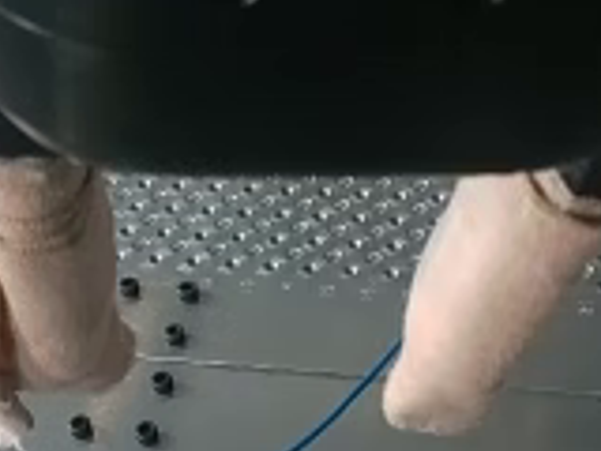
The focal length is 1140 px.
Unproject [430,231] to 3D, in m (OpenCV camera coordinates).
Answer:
(0.066, 0.003, 0.596)

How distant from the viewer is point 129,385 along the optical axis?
1.697 feet

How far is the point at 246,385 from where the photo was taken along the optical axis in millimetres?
517

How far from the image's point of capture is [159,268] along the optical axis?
580mm

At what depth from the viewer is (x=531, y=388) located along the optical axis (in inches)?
20.15

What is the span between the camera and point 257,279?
1.875 feet

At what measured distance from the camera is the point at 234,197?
621 mm

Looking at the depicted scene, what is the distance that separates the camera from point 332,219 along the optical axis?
0.606 m

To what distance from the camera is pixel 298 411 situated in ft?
1.656

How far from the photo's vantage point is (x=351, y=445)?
0.489m
